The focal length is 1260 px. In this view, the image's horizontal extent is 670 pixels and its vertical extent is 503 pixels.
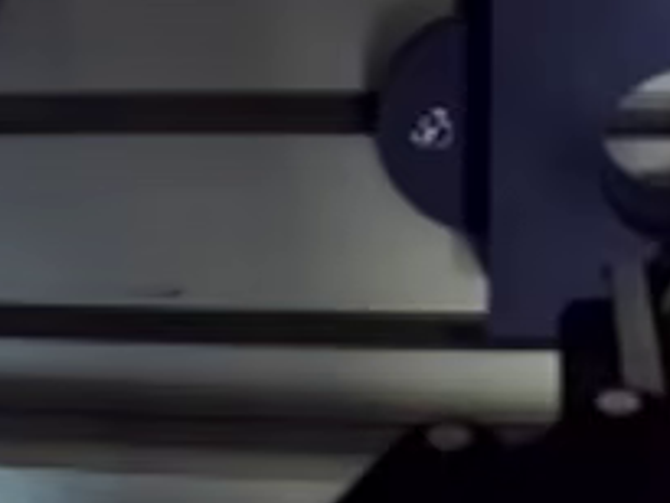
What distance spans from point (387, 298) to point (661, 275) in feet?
0.34

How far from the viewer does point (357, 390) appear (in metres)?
0.28

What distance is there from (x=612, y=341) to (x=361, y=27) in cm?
11.3

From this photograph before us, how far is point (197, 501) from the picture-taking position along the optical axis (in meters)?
0.29

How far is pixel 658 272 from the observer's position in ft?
0.57

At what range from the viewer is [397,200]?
26.2cm

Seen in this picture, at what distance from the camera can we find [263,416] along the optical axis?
0.950ft

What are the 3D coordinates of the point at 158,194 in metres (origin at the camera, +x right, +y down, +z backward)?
(-0.038, -0.012, -0.268)

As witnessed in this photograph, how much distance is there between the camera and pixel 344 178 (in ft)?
0.86

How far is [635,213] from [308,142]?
2.70 inches

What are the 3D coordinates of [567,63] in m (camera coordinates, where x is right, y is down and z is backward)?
(0.041, -0.034, -0.220)

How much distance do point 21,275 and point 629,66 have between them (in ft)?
0.47

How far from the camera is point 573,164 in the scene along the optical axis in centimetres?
22.8

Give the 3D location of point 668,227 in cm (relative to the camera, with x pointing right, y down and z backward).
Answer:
(6.4, -0.5, -23.5)

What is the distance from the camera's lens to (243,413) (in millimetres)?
290

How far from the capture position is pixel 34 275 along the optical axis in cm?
28.0
